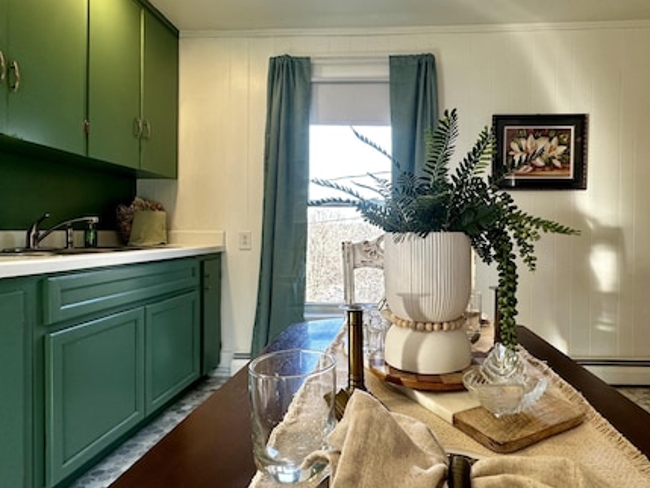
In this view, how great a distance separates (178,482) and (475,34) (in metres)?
2.90

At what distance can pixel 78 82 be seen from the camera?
84.1 inches

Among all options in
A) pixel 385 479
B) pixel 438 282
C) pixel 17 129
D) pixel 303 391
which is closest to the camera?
pixel 385 479

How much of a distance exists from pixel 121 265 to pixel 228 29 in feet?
5.98

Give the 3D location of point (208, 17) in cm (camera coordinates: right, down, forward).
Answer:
(-74, -148, 274)

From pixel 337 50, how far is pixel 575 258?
2142 millimetres

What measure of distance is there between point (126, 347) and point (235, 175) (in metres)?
1.36

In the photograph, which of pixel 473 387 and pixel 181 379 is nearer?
pixel 473 387

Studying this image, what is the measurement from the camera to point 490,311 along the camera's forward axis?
193 cm

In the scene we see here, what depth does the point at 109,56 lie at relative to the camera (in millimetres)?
2342

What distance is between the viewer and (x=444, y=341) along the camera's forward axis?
0.79m

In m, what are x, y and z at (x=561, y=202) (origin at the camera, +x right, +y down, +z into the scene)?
(1.60, -0.28, 2.53)

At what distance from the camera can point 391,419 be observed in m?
0.42

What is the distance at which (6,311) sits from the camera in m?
1.49

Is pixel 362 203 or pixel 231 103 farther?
pixel 231 103

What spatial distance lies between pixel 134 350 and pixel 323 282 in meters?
1.22

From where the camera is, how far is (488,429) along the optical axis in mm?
615

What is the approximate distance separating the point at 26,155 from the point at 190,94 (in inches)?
42.8

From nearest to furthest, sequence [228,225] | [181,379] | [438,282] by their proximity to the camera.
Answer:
1. [438,282]
2. [181,379]
3. [228,225]

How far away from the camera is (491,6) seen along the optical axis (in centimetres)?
234

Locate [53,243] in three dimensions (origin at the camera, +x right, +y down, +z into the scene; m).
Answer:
(-1.44, -0.01, 2.42)

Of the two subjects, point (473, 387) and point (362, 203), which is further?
point (362, 203)

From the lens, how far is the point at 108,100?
92.3 inches
